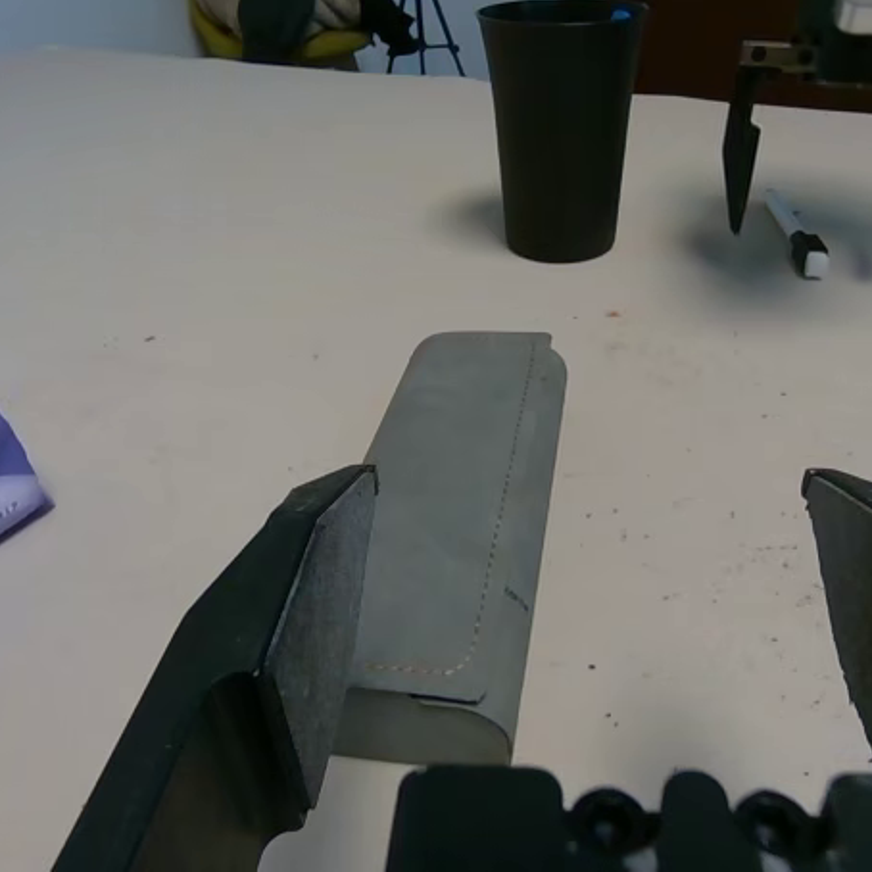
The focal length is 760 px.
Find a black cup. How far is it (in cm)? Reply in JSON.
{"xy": [563, 56], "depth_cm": 32.4}
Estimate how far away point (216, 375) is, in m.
0.312
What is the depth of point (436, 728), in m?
0.165
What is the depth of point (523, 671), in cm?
18.6
